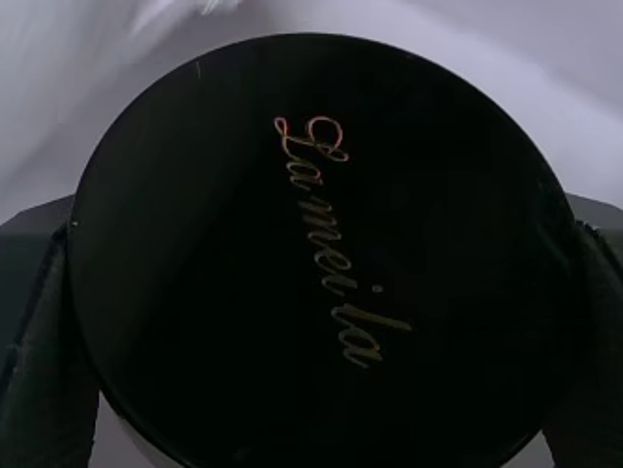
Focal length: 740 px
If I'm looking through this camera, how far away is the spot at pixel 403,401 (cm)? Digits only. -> 7.2
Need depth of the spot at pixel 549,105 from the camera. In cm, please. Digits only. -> 17.1
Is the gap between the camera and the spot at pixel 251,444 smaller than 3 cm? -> no
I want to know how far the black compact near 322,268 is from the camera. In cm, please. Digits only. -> 7.6
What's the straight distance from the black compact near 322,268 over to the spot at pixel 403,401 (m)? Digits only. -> 0.015
